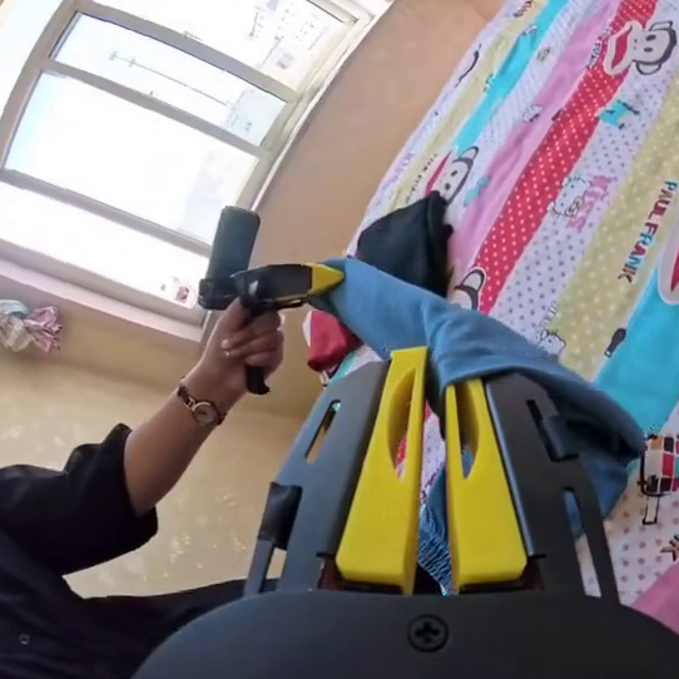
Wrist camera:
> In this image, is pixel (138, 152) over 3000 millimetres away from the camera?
no
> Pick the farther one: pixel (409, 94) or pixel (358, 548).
From the camera's viewpoint, the farther of pixel (409, 94) and pixel (358, 548) is pixel (409, 94).
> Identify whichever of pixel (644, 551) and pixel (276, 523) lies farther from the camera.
Of pixel (644, 551) and pixel (276, 523), the more remote from the camera is pixel (644, 551).
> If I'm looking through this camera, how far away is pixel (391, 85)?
From where the picture was taken, pixel (391, 85) is about 1302 millimetres away.
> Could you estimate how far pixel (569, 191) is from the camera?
The z-distance from the camera to pixel (569, 191) is 462 millimetres.
